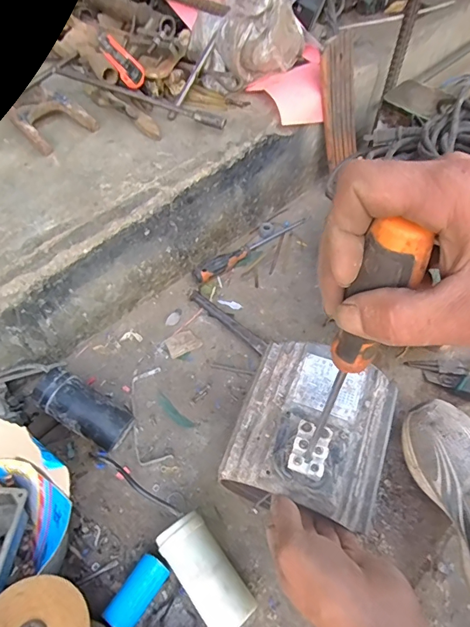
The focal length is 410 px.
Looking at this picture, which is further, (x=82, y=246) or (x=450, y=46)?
(x=450, y=46)

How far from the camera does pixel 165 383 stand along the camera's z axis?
0.606 m

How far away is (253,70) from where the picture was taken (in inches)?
27.84

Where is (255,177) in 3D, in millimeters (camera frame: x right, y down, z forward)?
(34, -226, 687)

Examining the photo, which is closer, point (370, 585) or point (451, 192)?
point (451, 192)

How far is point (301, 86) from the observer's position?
0.690m

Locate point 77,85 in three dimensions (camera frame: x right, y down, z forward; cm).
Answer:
(-26.6, -38.5, 69.9)

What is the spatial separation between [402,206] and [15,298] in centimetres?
46.6

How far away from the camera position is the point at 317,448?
0.370m

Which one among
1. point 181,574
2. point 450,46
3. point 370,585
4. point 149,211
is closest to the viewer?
point 370,585

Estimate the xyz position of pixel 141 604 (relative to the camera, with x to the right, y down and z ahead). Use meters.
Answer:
(-0.105, 0.325, 0.464)

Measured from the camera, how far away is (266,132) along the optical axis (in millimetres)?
652

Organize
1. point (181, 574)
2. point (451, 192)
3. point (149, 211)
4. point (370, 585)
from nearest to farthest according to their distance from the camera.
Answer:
point (451, 192)
point (370, 585)
point (181, 574)
point (149, 211)

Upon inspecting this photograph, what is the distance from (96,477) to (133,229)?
331mm

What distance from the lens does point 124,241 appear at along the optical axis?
1.854 ft

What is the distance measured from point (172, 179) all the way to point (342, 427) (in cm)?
40.7

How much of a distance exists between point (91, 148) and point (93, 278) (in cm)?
21.8

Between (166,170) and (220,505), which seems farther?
(166,170)

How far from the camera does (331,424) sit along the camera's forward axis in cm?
39.9

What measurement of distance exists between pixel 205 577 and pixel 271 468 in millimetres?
159

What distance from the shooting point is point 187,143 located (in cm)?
63.7

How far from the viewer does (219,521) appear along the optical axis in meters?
0.513

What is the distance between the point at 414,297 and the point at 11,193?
0.588m
